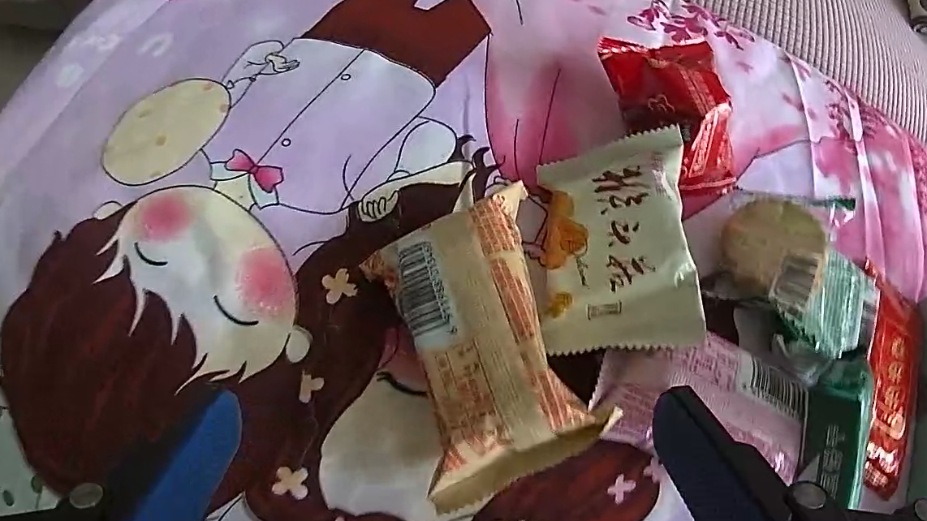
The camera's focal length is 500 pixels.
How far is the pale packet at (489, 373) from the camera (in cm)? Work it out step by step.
True size ~ 8.7 cm
Edge pixels: (427, 226), (532, 473)
Apparent size = sqrt((532 - 427)**2 + (473 - 226)**2) = 268 px
Distance = focal length * true size / apparent size = 500 * 8.7 / 268 = 16.2 cm
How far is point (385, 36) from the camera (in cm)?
23.4
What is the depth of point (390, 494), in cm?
16.0
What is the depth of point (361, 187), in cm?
20.2
